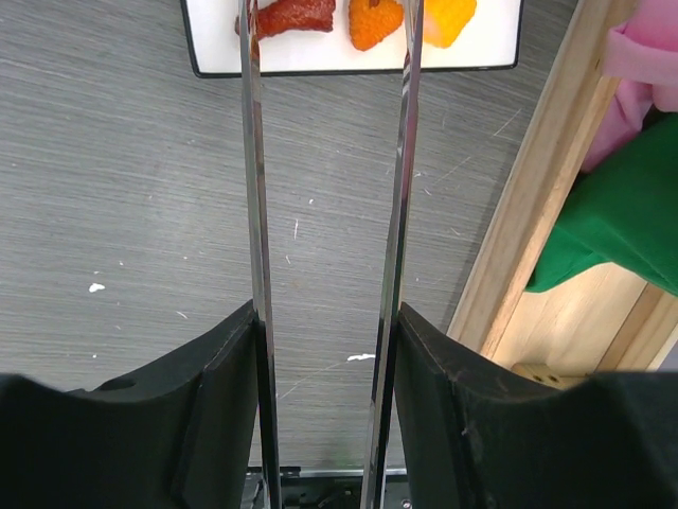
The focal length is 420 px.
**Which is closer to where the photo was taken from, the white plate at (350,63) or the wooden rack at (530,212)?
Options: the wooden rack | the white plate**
the white plate

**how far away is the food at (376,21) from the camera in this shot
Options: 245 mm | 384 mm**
245 mm

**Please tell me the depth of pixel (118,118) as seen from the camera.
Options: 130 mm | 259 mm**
259 mm

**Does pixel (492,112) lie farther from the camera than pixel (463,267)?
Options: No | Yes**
No

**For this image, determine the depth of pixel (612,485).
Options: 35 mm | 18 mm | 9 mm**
35 mm

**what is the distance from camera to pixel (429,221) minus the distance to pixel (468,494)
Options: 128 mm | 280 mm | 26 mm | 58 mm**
280 mm

